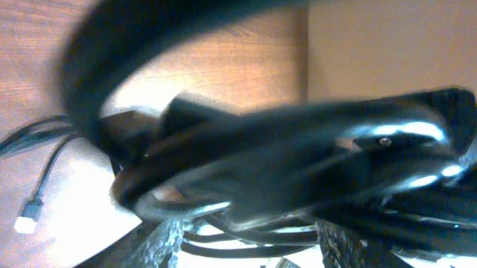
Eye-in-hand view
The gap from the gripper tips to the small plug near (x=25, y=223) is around 0.34 metres.
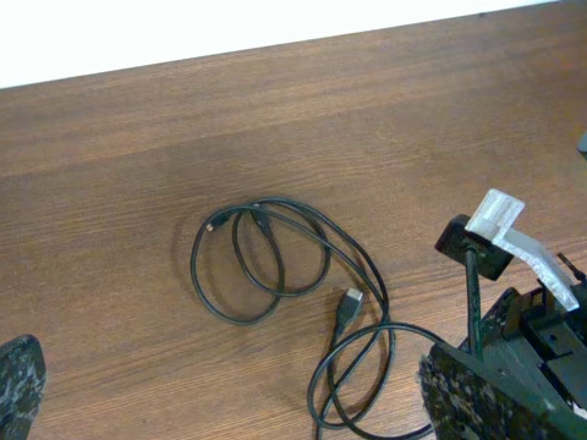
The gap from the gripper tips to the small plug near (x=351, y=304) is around 0.35 metres.
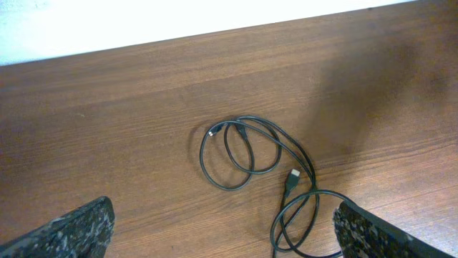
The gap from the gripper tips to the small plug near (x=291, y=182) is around 0.35 metres.
